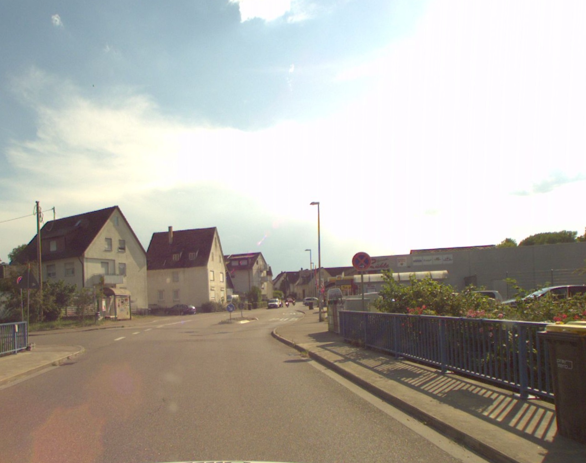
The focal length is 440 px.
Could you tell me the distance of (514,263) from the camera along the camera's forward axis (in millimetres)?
37486

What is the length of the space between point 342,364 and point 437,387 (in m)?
2.60

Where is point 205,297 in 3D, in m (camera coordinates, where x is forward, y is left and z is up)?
(61.26, 12.66, -9.09)

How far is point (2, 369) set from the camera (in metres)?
9.03

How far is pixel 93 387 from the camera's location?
7118mm

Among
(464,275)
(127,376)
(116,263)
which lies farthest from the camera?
(116,263)

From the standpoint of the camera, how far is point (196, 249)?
63.1 m

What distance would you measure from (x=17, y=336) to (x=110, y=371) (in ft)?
20.0

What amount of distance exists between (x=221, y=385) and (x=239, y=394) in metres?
0.58

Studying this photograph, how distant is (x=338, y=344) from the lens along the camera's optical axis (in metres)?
12.9

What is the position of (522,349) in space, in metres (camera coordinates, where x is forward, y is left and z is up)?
(6.37, -2.95, -1.56)

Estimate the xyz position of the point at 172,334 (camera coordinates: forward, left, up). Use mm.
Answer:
(20817, 6022, -4954)

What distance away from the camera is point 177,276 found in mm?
62229

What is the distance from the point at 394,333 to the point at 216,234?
195 feet

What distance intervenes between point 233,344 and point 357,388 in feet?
26.2

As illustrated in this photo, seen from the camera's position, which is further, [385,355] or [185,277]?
[185,277]

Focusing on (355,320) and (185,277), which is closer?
(355,320)

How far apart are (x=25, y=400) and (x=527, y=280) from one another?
124ft

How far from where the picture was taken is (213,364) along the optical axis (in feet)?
31.5

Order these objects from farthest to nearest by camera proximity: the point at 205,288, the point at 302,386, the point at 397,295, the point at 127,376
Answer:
the point at 205,288 → the point at 397,295 → the point at 127,376 → the point at 302,386

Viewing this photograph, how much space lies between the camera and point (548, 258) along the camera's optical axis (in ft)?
122

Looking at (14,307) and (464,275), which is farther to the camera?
(464,275)

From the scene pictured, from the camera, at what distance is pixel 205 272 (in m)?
61.8
